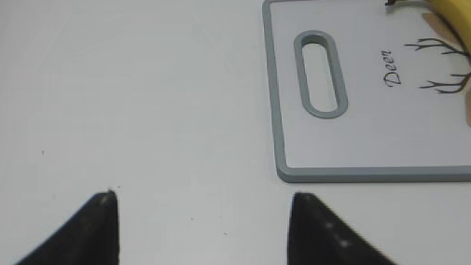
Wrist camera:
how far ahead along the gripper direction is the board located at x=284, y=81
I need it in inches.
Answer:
13 in.
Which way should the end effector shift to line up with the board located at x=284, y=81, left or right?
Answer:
Right.
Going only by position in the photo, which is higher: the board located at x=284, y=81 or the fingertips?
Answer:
The board located at x=284, y=81.
